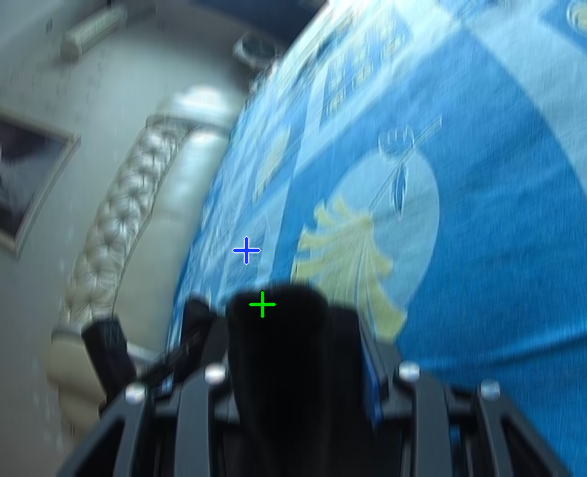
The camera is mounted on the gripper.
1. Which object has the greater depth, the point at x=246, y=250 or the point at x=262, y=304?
point at x=246, y=250
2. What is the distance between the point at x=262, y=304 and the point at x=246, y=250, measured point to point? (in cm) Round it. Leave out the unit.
31
